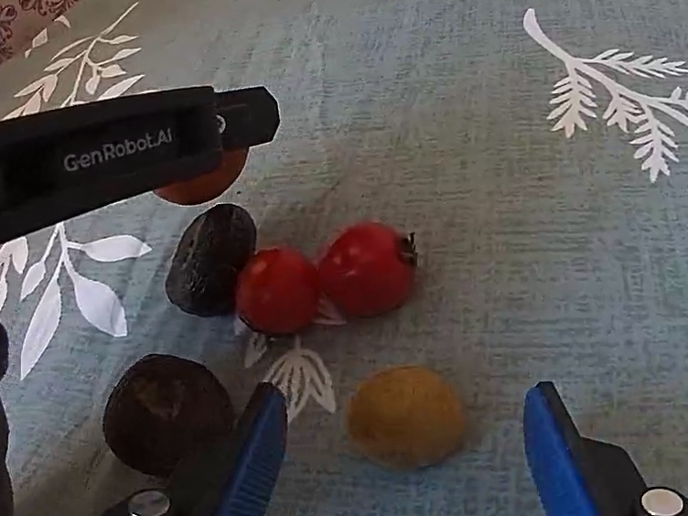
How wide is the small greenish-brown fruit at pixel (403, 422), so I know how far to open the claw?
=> Probably around 2.9 cm.
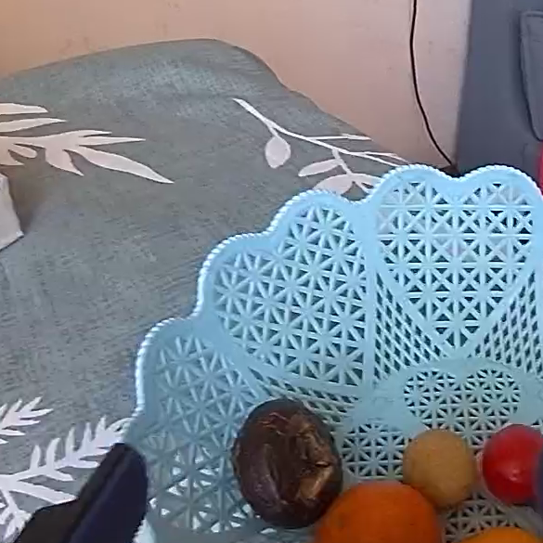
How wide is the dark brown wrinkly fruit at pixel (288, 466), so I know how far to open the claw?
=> Probably around 3.6 cm.
